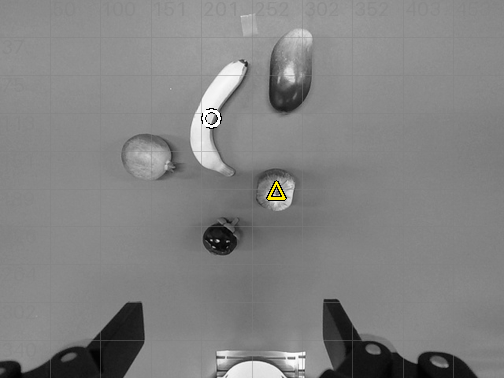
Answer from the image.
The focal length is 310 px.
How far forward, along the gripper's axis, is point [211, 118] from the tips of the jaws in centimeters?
About 34.2 cm along the axis.
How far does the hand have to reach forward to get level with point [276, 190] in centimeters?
33.8 cm more.
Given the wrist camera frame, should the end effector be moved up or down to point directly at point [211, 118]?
Camera frame says up.
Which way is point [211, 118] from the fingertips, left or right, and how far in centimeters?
Just about 6.0 cm to the left.
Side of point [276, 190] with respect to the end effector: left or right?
Right, judging by the image.
